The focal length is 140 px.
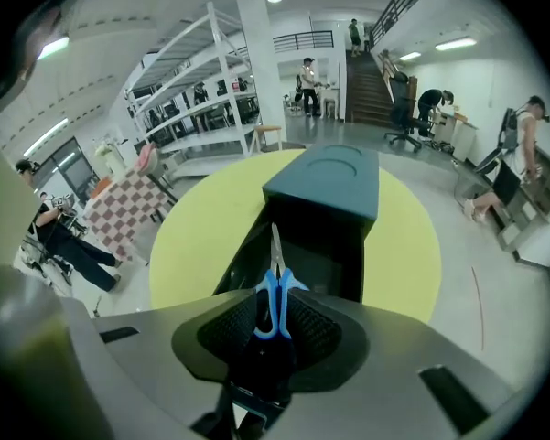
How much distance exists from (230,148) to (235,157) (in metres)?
0.572

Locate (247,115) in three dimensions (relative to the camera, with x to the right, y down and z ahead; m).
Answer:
(-0.523, -2.024, 2.247)

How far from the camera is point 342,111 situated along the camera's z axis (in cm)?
227.9

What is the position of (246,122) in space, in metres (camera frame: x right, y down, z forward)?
(-0.555, -1.944, 2.345)

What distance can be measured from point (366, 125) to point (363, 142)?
49.60 inches

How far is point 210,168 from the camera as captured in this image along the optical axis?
1806 millimetres

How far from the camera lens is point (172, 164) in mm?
2241

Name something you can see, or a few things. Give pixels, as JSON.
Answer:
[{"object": "blades", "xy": [275, 243]}, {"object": "blue handles", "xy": [275, 306]}]

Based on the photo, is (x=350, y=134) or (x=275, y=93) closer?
(x=275, y=93)

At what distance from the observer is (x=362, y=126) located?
2.103 m

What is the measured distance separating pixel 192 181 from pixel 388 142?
306.7cm

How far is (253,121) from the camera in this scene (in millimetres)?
2352

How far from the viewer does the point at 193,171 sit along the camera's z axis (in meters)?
1.880

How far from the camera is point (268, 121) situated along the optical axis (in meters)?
1.440

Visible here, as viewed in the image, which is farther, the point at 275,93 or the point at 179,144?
the point at 179,144

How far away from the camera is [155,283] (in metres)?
0.172

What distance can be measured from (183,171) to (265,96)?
172.7 centimetres
